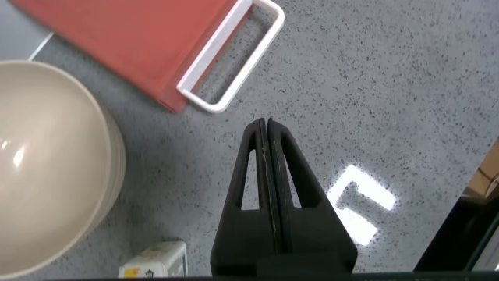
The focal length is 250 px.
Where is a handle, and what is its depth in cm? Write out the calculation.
Position in the image: (184, 83)
Edge pixels: (211, 37), (254, 66)
Size in pixels = sqrt((254 - 211)^2 + (66 - 37)^2) = 52 px
Actual size: about 5.7 cm
Distance = focal length * actual size / size in pixels = 250 * 5.7 / 52 = 27.4 cm
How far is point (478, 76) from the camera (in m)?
0.320
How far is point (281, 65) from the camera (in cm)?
33.0
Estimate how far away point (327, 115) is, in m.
0.320
